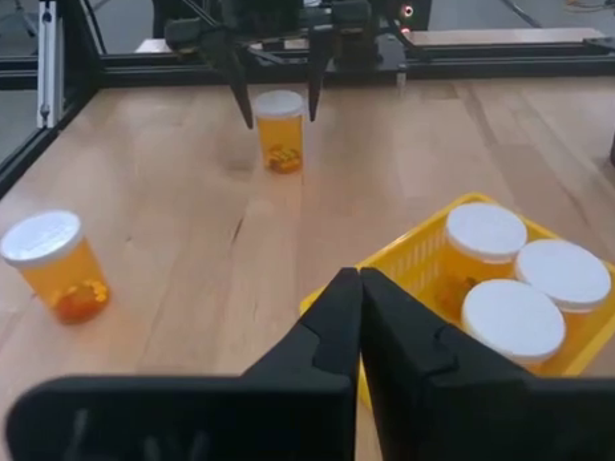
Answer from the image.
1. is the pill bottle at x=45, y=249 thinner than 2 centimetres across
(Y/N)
N.
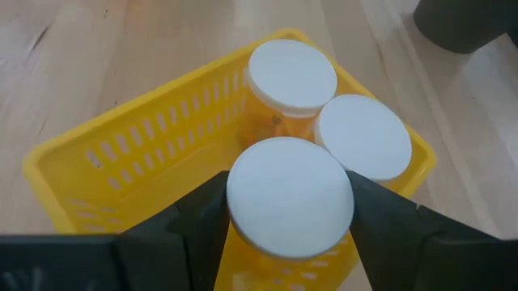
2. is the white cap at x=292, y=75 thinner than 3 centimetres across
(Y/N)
N.
